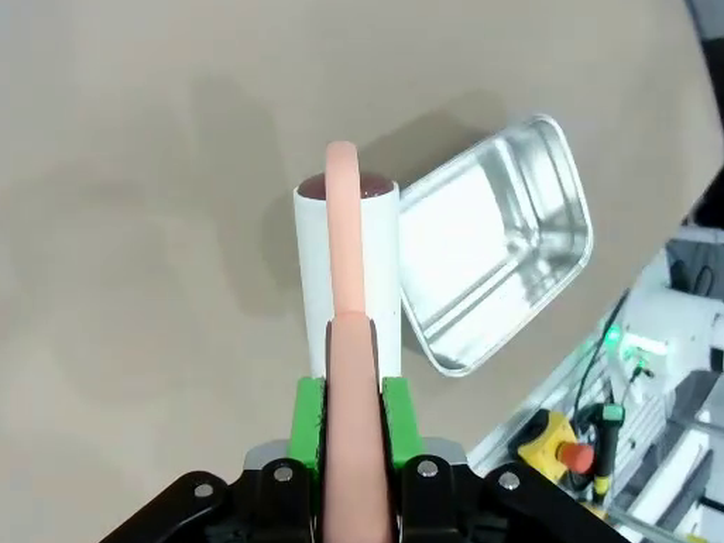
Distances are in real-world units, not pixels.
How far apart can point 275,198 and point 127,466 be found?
0.194 meters

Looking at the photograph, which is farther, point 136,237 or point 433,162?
point 433,162

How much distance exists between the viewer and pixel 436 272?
15.06 inches

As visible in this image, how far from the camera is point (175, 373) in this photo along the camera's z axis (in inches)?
11.56

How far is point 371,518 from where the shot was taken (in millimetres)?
104

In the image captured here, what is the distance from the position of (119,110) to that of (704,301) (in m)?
0.803

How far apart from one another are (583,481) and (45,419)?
31.40 inches

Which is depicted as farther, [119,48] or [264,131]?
[264,131]

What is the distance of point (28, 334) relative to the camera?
0.247 meters

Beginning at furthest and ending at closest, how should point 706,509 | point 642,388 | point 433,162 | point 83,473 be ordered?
1. point 706,509
2. point 642,388
3. point 433,162
4. point 83,473

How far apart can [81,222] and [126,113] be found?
2.65 inches

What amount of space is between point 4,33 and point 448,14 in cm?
31.7

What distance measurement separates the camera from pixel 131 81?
26.2 cm

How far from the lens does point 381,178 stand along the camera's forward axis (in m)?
0.212

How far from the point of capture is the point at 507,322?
35.9 cm

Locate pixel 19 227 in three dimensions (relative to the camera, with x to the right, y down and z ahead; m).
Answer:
(-0.190, -0.025, 0.239)

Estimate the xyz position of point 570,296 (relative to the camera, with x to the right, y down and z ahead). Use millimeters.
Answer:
(204, 25, 472)

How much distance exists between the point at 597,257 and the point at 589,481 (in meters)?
0.480

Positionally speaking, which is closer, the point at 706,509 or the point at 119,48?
the point at 119,48

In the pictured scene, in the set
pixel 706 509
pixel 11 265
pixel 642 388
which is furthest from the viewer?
pixel 706 509

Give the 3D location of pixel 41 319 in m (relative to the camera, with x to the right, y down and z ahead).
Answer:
(-0.181, 0.027, 0.250)

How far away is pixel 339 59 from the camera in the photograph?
1.072ft

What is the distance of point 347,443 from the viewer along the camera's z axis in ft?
0.397
